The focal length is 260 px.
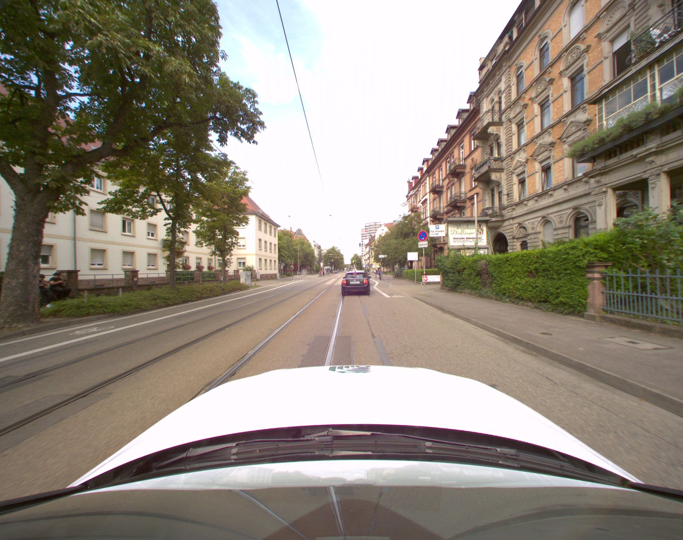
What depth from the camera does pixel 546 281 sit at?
7.95 meters

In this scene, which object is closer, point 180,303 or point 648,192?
point 648,192

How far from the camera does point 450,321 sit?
7.78m

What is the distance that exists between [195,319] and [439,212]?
106 ft

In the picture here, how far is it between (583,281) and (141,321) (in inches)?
527

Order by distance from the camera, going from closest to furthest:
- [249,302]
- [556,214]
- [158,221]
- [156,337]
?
[156,337]
[249,302]
[556,214]
[158,221]

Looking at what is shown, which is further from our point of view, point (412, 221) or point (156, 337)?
point (412, 221)

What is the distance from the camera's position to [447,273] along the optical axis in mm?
16034

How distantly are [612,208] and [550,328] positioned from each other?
10541mm

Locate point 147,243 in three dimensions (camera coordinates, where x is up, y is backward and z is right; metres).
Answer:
(2.44, -25.11, -19.57)

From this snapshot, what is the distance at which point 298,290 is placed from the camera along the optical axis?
781 inches

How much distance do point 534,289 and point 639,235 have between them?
2.86 metres

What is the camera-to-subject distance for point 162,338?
19.5 feet

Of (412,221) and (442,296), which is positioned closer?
(442,296)

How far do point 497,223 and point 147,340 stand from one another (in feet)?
73.2

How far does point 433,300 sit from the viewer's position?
1187 cm

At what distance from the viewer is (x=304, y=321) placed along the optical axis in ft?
25.6

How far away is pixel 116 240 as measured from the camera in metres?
21.7

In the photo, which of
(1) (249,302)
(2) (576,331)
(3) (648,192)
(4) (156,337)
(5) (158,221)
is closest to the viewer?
(2) (576,331)

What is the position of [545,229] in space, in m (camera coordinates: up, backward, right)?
(2.43, -16.22, 12.64)

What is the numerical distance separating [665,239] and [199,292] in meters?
18.7

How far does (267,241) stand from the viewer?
43.4 m

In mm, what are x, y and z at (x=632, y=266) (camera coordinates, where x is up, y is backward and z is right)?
(56, -6278, 7036)
